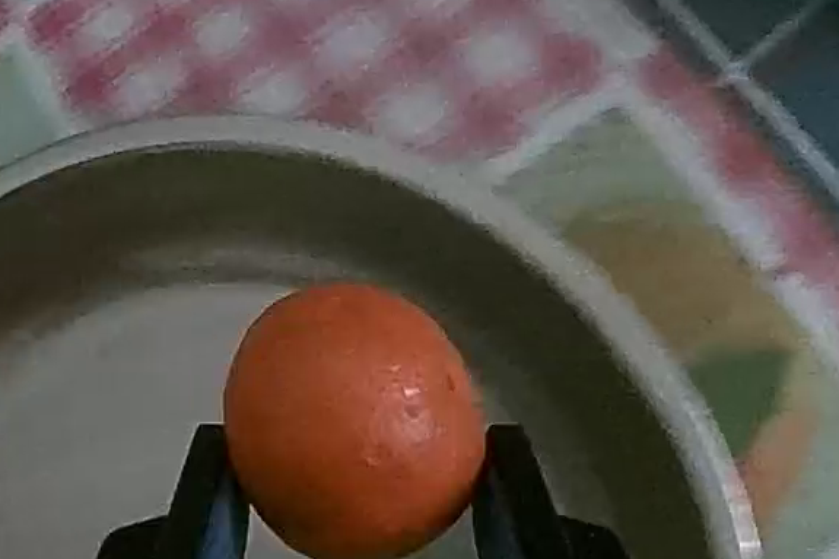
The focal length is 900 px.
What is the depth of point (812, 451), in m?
0.17
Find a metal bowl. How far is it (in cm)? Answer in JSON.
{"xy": [9, 402], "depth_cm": 21.6}
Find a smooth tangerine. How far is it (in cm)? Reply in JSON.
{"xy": [350, 402], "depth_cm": 10.1}
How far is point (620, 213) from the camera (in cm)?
19.9
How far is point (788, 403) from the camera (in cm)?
17.7
